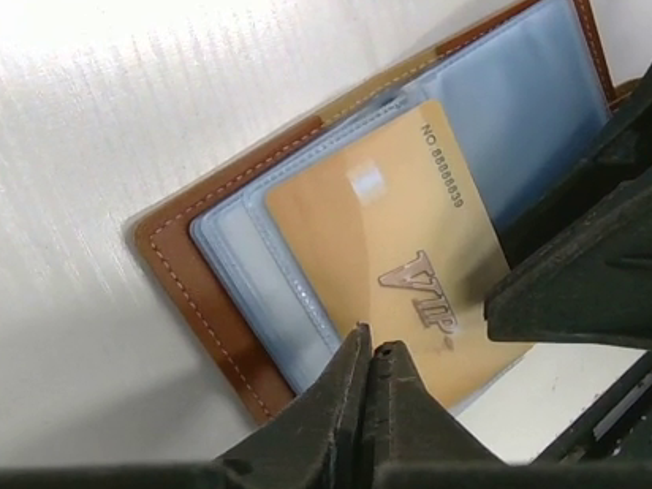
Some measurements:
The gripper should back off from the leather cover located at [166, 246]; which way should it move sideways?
right
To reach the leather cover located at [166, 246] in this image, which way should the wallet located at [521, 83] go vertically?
down
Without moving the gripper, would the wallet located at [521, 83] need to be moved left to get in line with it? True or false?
true
